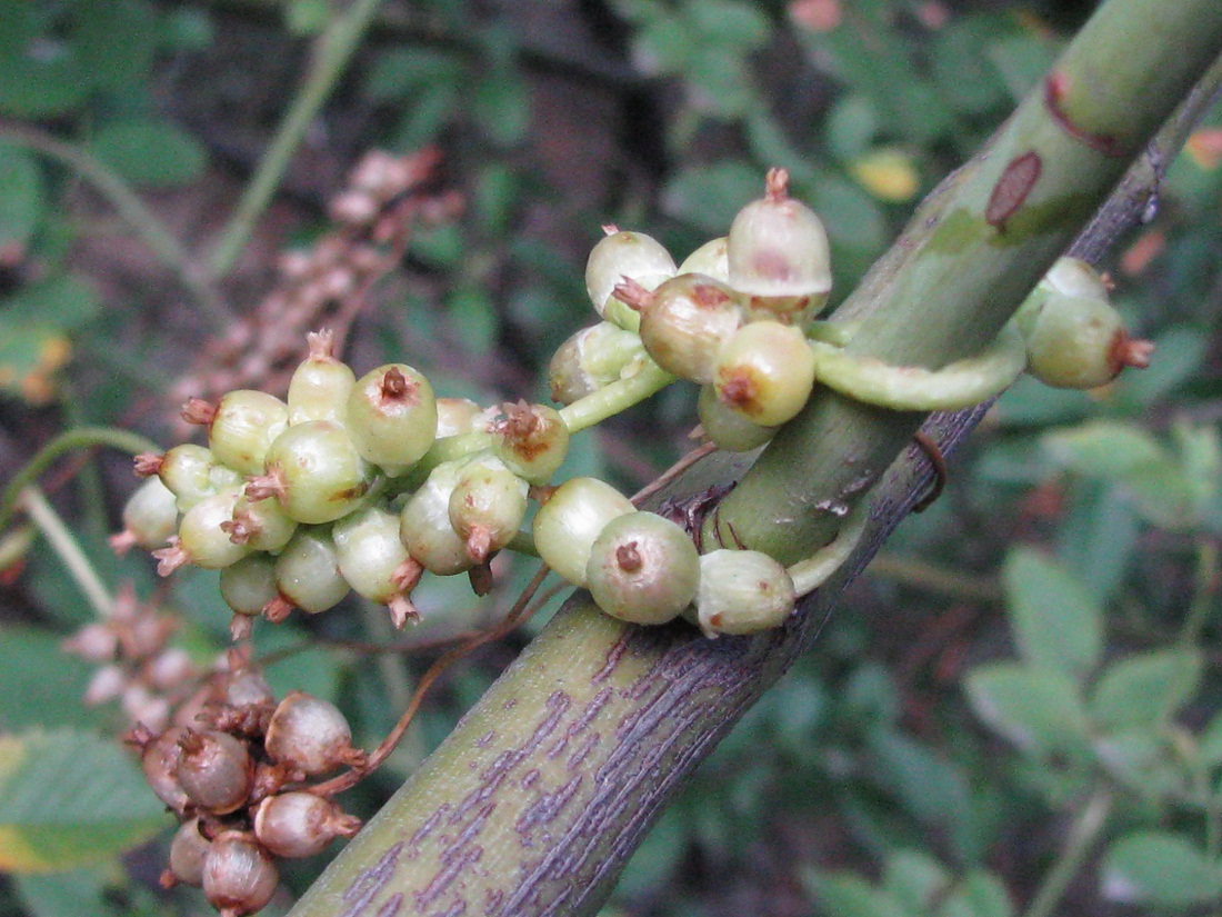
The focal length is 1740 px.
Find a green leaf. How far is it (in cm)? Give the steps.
Pixel: (1051, 614)
Edge pixels: (1013, 549), (1087, 673)
Apparent span = sqrt((1087 - 1013)^2 + (673 - 549)^2) = 144 px
Real span ≈ 1.7 cm
Distance = focal length * real span / apparent span = 1740 * 1.7 / 144 = 20.5 cm
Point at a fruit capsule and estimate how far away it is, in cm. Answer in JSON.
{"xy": [780, 255], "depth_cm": 9.4}
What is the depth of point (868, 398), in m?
0.092
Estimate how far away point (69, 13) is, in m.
0.228
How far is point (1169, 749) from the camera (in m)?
0.188
